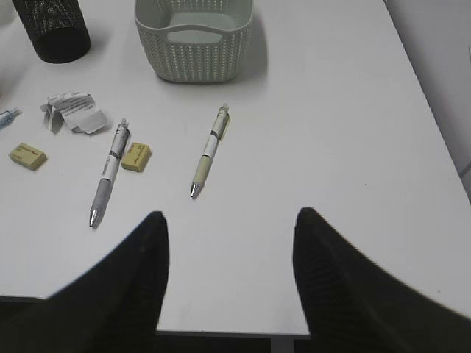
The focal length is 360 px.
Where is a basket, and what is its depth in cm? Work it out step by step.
Pixel: (195, 40)
Opposite edges: (141, 41), (249, 41)
Size in pixels = 249 − 141 = 108 px
Actual size ≈ 13.3 cm
Depth = focal length × actual size / size in pixels = 360 × 13.3 / 108 = 44.3 cm
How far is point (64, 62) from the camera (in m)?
0.51
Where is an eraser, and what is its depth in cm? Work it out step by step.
Pixel: (25, 154)
Opposite edges: (14, 150), (42, 163)
Size in pixels = √((42 − 14)² + (163 − 150)²) = 31 px
Actual size ≈ 3.3 cm
Depth = focal length × actual size / size in pixels = 360 × 3.3 / 31 = 38.3 cm
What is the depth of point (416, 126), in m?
0.46
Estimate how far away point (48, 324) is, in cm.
6.3
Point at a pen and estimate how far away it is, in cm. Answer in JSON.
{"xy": [105, 187], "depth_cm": 38.1}
